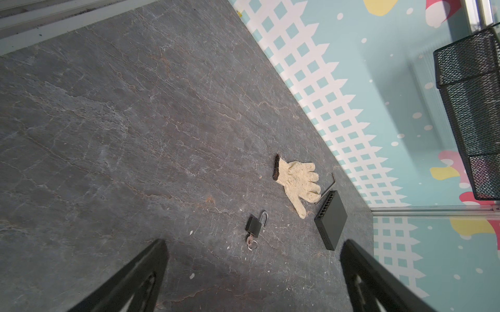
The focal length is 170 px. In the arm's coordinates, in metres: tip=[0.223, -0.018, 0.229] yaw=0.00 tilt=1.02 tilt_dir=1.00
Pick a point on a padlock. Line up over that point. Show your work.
Padlock: at (253, 226)
Going straight down, the gripper lands at: (149, 230)
Gap right in the image ≈ 0.191 m
Gap up in the image ≈ -0.003 m
Image right, in the arm's axes = (cos(yaw), sin(yaw)) = (cos(0.00), sin(0.00)) = (1.000, 0.000)
Image up, in the arm's axes = (-sin(yaw), cos(yaw)) = (0.000, 1.000)
Move = gap right · image right + gap up · image up = 0.191 · (1.000, 0.000) + (-0.003) · (0.000, 1.000) = (0.191, -0.003) m
Goal = tip + move = (0.223, -0.018) + (0.191, -0.003) = (0.414, -0.021) m
Length of the move = √(0.191² + (-0.003)²) = 0.191 m
Lined up before the move (within 0.02 m)? 0.191 ≥ 0.02, so no
